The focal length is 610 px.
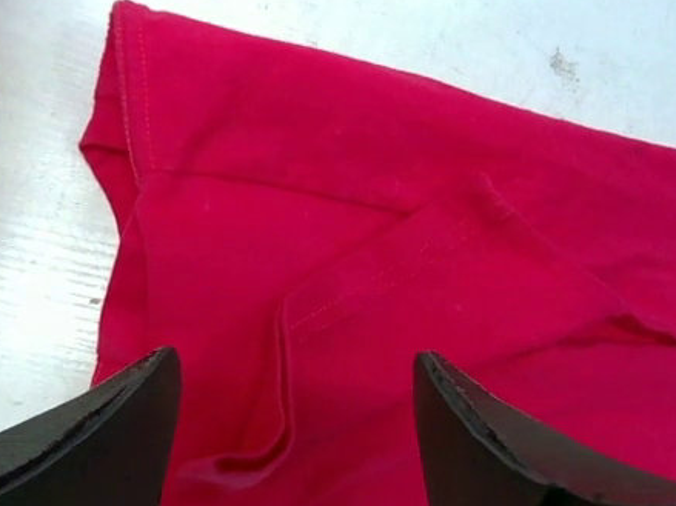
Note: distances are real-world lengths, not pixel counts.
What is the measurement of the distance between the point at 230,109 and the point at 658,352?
0.24 metres

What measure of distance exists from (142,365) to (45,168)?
0.468 ft

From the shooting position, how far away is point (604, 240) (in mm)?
304

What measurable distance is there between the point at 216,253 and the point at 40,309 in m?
0.07

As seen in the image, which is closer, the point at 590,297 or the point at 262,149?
the point at 262,149

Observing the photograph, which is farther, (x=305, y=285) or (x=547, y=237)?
(x=547, y=237)

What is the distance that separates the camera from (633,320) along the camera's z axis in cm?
29.2

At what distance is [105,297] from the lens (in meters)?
0.23

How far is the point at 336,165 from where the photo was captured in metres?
0.26

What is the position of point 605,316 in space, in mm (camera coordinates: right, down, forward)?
(126, 30, 288)

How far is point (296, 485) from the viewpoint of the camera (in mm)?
233

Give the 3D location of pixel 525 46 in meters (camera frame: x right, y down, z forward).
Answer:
(0.094, -0.103, 0.314)

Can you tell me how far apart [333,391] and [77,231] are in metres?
0.12

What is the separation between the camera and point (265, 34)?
0.27 meters

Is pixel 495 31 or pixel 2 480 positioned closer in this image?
pixel 2 480

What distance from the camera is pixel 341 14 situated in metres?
0.29

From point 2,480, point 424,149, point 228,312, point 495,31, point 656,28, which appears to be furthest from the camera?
point 656,28

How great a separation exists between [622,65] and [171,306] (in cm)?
26.5

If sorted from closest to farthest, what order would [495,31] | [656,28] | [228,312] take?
[228,312] → [495,31] → [656,28]

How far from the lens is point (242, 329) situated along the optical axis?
0.24m

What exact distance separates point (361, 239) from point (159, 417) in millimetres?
150

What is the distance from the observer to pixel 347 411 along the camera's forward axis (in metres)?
0.25

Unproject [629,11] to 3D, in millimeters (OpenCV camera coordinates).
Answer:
(157, -130, 339)
